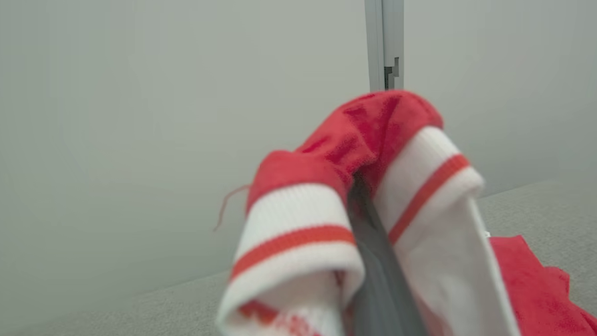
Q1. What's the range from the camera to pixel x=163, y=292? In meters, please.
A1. 0.368 m from the camera.

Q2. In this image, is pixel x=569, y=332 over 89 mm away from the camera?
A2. Yes.

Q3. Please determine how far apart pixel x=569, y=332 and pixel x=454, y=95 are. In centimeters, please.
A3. Close to 48.8 cm.

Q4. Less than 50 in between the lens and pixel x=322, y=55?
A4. Yes.

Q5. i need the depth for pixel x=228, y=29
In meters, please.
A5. 0.488 m.

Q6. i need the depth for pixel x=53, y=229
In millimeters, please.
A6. Around 580 mm.

